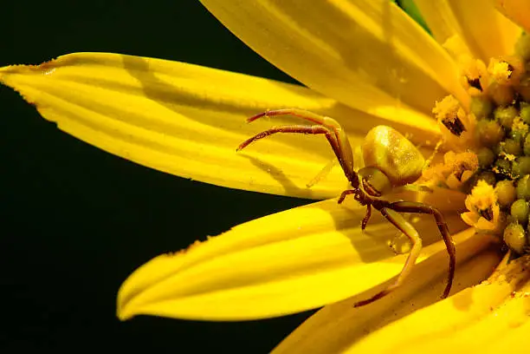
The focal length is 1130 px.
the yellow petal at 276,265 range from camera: 81 millimetres
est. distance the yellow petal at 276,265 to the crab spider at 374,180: 11 millimetres
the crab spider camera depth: 87 millimetres
